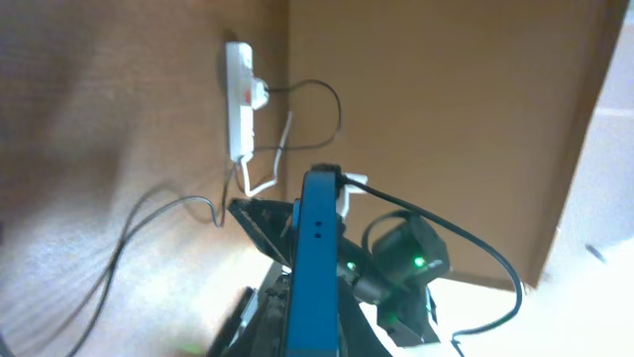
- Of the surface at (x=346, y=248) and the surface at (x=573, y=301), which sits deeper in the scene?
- The surface at (x=573, y=301).
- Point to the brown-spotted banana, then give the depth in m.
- Not visible.
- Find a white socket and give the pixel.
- (x=238, y=99)
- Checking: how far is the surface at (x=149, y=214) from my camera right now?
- About 0.384 meters.
